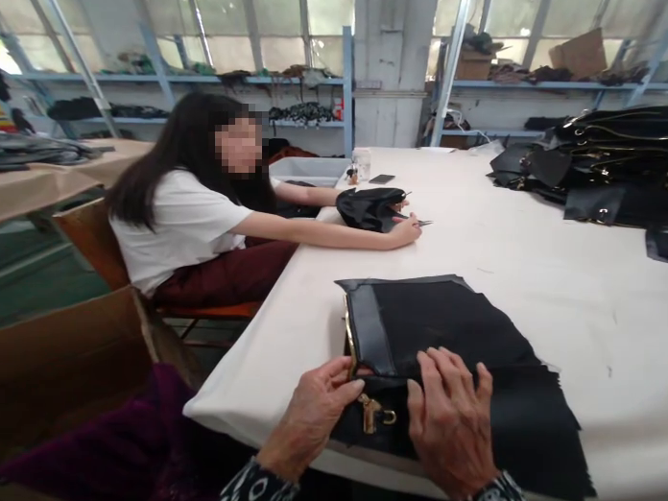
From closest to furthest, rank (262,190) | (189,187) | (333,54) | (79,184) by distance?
(189,187)
(262,190)
(79,184)
(333,54)

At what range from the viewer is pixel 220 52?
3337 millimetres

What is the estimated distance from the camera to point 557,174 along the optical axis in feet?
3.084

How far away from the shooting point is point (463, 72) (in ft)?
8.729

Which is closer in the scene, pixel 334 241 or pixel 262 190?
pixel 334 241

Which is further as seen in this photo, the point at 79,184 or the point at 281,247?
the point at 79,184

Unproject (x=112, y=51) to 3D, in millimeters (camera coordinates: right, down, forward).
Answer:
(-2271, -2731, 3197)

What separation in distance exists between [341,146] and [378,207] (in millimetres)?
2966

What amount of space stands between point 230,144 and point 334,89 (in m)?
3.337

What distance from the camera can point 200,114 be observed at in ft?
2.276

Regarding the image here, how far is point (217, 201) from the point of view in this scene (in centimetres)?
70.0

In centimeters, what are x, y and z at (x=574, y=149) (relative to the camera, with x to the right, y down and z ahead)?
(78.7, -43.9, 87.9)

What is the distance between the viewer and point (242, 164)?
30.00 inches

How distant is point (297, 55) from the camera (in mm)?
3239

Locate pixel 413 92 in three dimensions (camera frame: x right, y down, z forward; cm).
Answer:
(84.4, -222.7, 299.9)

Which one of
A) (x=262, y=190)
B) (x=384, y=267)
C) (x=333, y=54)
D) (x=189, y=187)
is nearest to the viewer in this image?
(x=384, y=267)

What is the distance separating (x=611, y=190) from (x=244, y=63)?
3.992 metres

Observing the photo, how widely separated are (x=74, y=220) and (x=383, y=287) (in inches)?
34.50

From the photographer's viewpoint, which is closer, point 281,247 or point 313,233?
point 313,233

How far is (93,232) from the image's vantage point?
892mm

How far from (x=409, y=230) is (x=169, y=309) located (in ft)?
2.671

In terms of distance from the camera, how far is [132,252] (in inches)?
35.66

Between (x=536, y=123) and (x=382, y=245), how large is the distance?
14.611 feet
